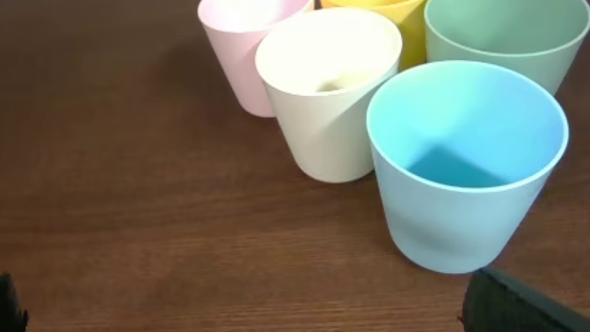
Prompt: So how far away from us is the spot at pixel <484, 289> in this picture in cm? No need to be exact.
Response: 10 cm

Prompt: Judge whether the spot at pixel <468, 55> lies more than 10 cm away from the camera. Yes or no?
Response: yes

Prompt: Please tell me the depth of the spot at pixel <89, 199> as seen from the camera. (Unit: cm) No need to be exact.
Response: 31 cm

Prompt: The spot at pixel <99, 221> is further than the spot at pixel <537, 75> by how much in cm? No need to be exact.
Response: 7 cm

